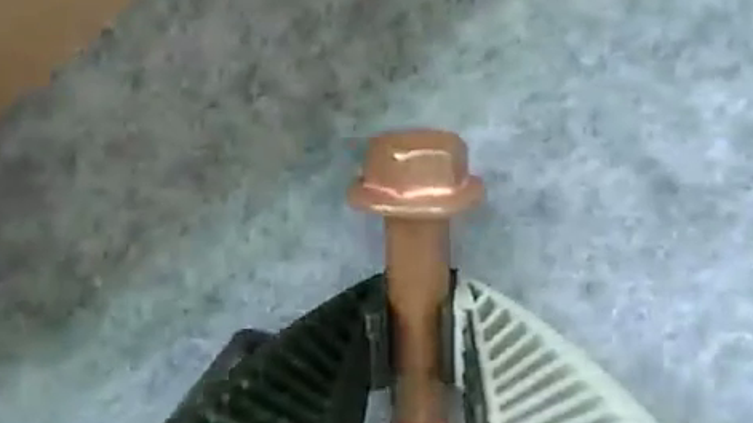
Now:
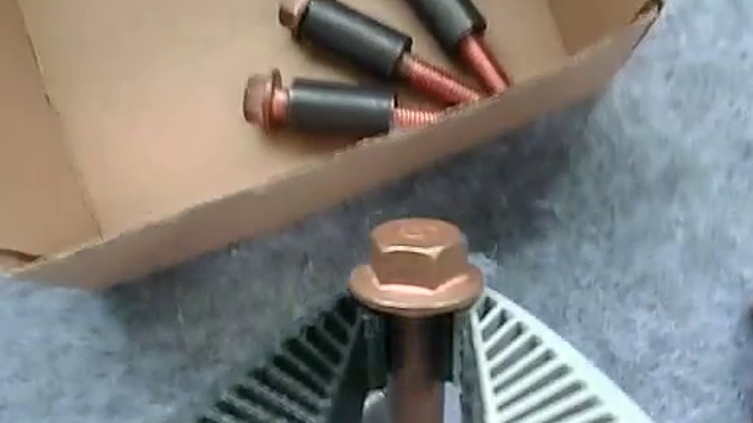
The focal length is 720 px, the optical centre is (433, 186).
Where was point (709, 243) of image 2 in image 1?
out of view
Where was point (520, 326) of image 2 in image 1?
on the gripper
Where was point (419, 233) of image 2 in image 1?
moved
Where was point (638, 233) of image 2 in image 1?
out of view
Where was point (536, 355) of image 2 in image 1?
on the gripper
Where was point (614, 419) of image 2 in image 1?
on the gripper
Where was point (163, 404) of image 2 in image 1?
out of view
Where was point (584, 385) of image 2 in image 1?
on the gripper
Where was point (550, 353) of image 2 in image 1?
on the gripper
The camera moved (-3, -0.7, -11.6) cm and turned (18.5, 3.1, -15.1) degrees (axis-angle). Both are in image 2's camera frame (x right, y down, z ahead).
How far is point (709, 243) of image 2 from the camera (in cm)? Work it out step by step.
Same point in image 1: out of view, so can't triangulate
Depth: about 24.3 cm
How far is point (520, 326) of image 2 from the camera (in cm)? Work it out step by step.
Same point in image 1: it moves with the camera, so can't triangulate
Depth: about 11.1 cm
